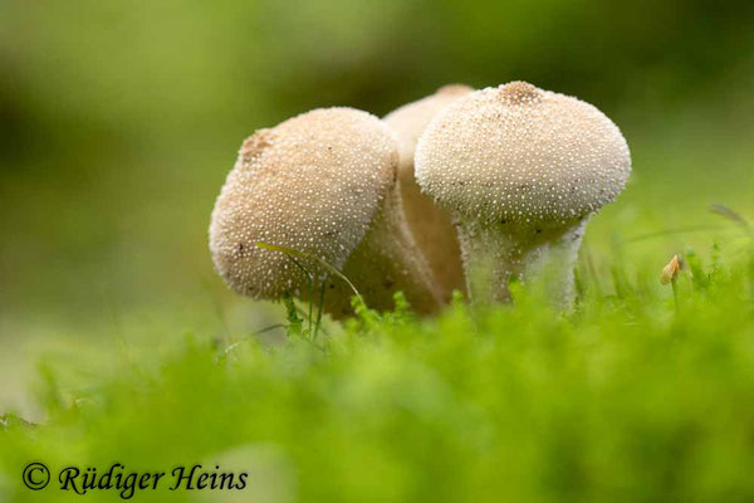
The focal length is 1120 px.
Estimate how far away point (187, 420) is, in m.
0.144
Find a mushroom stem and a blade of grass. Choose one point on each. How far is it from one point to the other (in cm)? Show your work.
Mushroom stem: pixel (390, 264), depth ≈ 22.2 cm
Blade of grass: pixel (311, 258), depth ≈ 20.6 cm
Offset across the image ≈ 1.5 cm
Depth offset = 22.2 − 20.6 = 1.6 cm
Distance = √(offset across the image² + depth offset²) = √(1.5² + 1.6²) = 2.2 cm
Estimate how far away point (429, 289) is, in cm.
23.0
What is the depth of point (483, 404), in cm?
13.9
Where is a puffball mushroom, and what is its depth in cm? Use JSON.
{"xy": [318, 214], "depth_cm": 20.3}
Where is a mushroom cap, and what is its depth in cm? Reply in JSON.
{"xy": [523, 157], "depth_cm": 19.1}
